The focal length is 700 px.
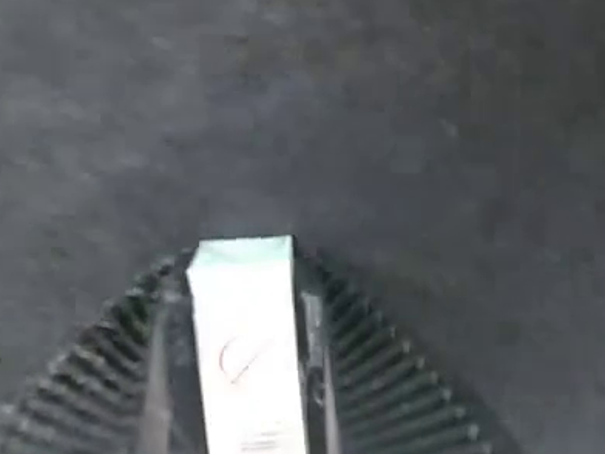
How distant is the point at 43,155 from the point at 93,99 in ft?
0.04

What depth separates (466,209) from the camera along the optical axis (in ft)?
0.40

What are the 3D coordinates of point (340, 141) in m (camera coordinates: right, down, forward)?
(0.006, -0.015, 0.118)

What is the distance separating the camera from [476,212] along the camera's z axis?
12.3 cm

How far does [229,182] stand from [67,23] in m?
0.04

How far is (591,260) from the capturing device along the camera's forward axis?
0.13 metres

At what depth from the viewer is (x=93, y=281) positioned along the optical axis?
12.5cm

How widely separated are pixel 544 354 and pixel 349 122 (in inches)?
2.23

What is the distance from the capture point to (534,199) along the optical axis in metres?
0.12

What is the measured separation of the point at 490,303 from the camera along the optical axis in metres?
0.13

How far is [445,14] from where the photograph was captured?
113 millimetres

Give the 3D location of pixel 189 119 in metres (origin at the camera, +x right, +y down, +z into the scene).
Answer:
(-0.019, -0.018, 0.117)

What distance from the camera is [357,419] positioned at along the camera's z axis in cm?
9.6

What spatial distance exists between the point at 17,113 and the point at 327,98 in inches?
2.04

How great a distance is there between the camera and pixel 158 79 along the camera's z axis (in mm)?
115

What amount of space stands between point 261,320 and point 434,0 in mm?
59

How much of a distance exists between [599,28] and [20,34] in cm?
9.4

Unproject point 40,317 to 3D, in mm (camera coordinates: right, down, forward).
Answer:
(-47, 16, 127)
